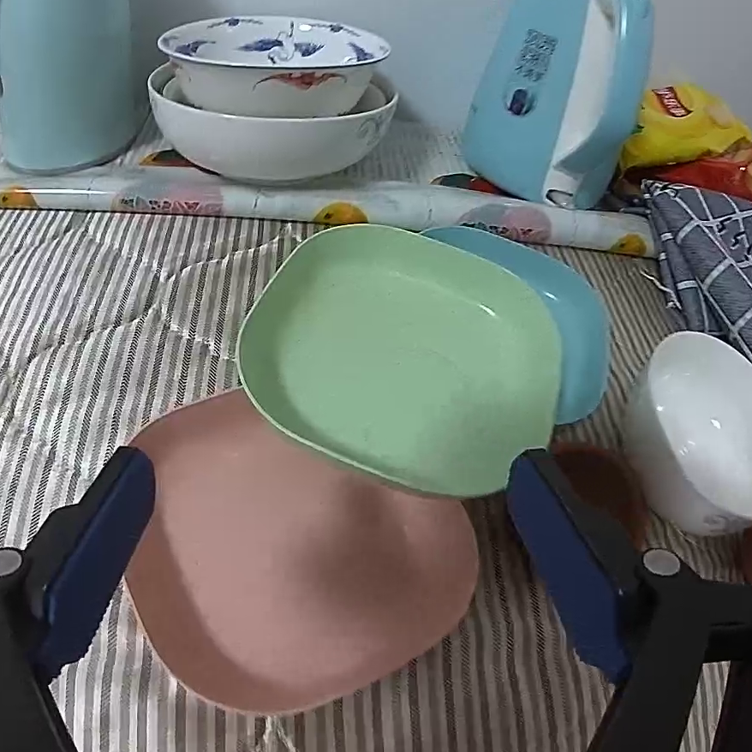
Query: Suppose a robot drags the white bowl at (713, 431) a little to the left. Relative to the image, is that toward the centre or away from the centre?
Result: toward the centre
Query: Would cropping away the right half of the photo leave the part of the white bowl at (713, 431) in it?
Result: no
